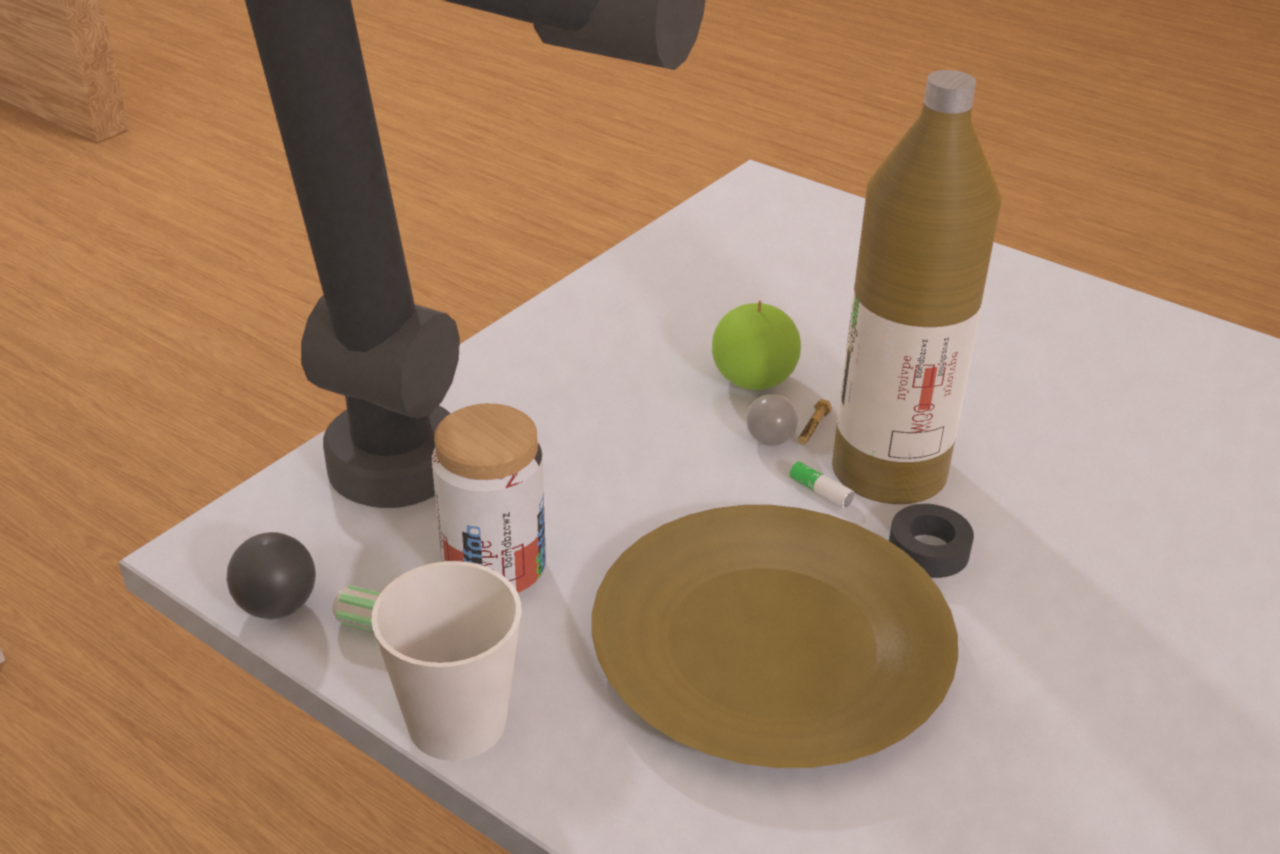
Q: what is distance of the spot at pixel <566, 582> to the camera
Answer in centimeters. Tell me briefly.
A: Estimated at 95.2 cm.
Q: Do you think the bottle at <916, 302> or the bolt at <814, 420> is closer to the camera? Tell me briefly.
A: The nearer one is the bottle.
Q: The spot at pixel <146, 403> or the battery at <821, 484>, which one's closer? Tell me briefly.
A: The battery at <821, 484>, I think.
Q: distance from camera to the spot at pixel <840, 405>? Answer in centimeters. Tell me briefly.
A: Its depth is about 102.1 cm.
Q: What's the distance from my viewpoint to the spot at pixel <444, 389>? Answer in centimeters. Tell me briefly.
A: Around 99.7 cm.
